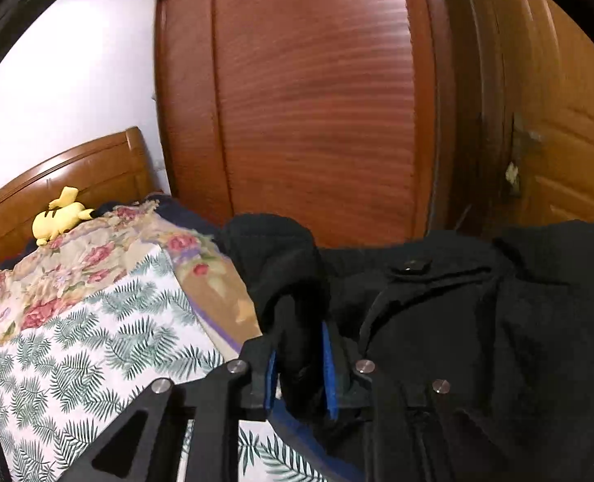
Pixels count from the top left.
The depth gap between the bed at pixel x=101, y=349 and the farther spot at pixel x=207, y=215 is 715 millimeters.
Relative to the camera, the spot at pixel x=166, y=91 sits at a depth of 1089 millimeters.
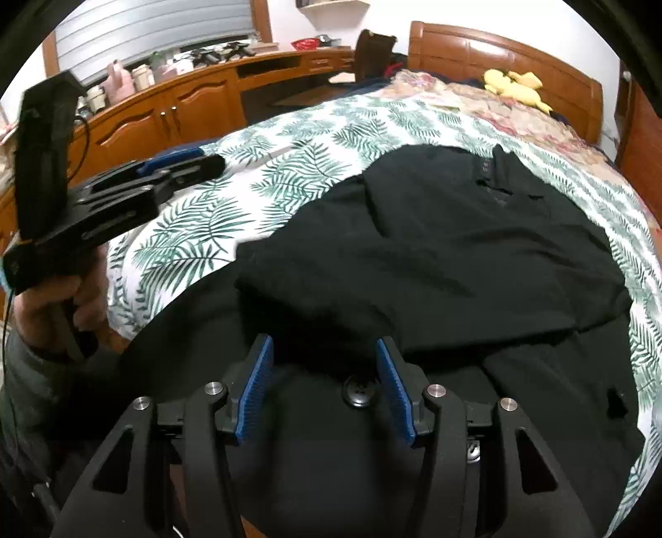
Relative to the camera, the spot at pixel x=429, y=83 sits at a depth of 1072 millimeters.
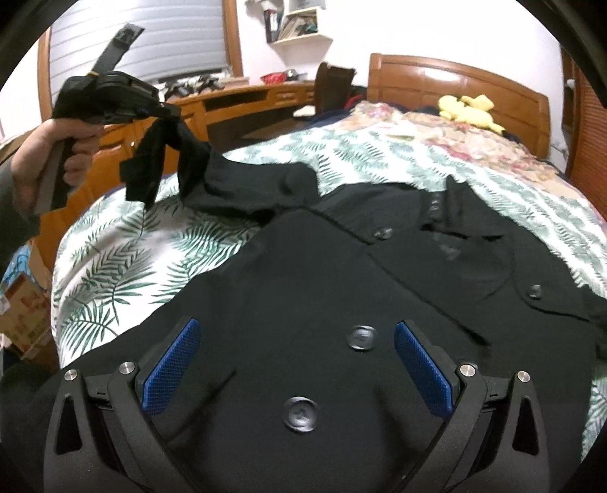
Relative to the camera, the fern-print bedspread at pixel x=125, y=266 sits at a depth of 256 millimeters.
